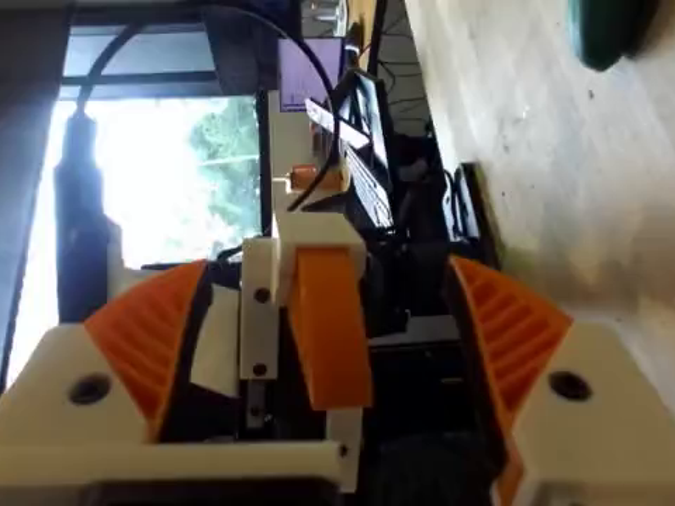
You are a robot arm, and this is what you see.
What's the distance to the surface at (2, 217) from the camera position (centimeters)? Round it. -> 216 centimeters
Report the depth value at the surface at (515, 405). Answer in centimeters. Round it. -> 12 centimeters
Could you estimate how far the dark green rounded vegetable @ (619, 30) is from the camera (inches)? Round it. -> 9 inches
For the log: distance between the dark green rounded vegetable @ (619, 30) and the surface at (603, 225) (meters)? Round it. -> 0.10 meters
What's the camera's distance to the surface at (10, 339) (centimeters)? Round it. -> 205 centimeters
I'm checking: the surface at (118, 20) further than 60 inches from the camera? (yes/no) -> yes
